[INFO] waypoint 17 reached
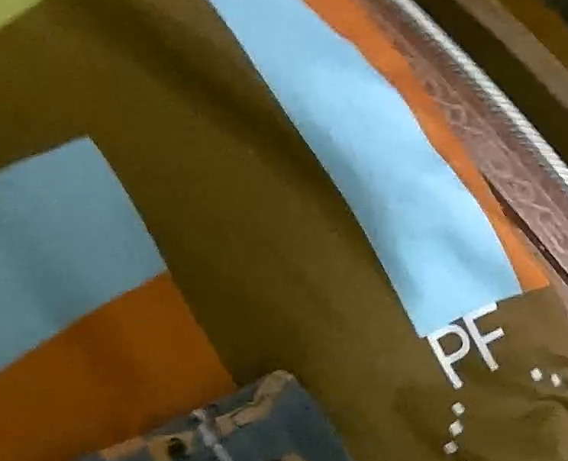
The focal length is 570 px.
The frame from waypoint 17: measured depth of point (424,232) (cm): 21.1
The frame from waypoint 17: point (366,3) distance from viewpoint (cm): 29.9
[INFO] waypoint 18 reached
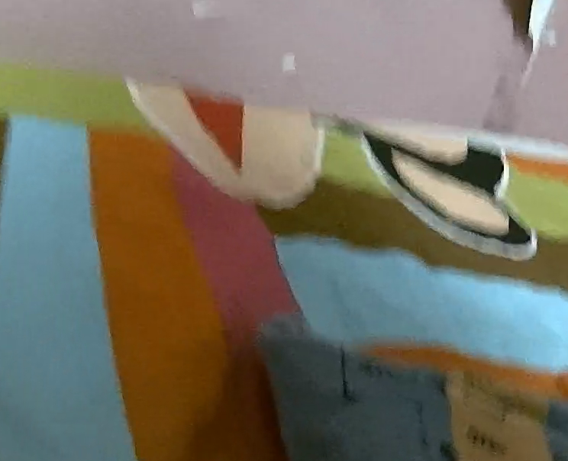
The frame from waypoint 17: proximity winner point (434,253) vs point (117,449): point (117,449)
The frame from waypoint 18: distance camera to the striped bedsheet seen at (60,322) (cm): 19.3
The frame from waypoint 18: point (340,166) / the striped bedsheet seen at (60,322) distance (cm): 19.8
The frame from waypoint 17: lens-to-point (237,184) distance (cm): 20.7
